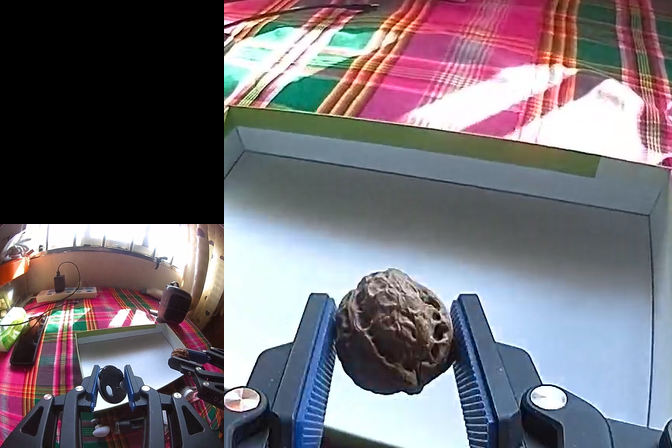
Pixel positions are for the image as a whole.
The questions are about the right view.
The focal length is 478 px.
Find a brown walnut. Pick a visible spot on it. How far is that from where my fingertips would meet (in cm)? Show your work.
Where the fingertips would meet: at (391, 319), depth ≈ 12.9 cm
Brown walnut: at (394, 339), depth ≈ 10.1 cm
Forward = object depth - fingertip depth = 10.1 - 12.9 = -2.8 cm
Right of the fingertips ≈ 0.0 cm
Down from the fingertips ≈ -0.3 cm
Straight-line distance = √(forward² + right² + down²) = √((-2.8)² + 0.0² + (-0.3)²) = 2.8 cm
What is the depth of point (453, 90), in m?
0.312
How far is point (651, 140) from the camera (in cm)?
26.6
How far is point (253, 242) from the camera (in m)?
0.235
